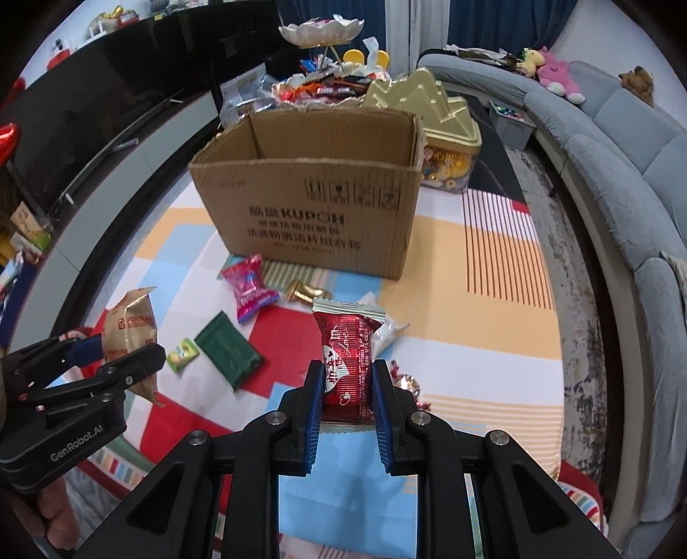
estimated 3D distance, the spot at (160,327) to the spot at (225,124) = 0.474 metres
the spot at (424,123) depth beyond the spot at (387,376) = 0.214 metres
Euclidean the spot at (387,376)–the spot at (554,230) = 1.227 metres
range to the spot at (475,325) = 0.281 metres
farthest of the spot at (554,230) and the spot at (339,283) = the spot at (554,230)
distance to the spot at (225,124) minus distance to the spot at (160,327) = 0.172 metres
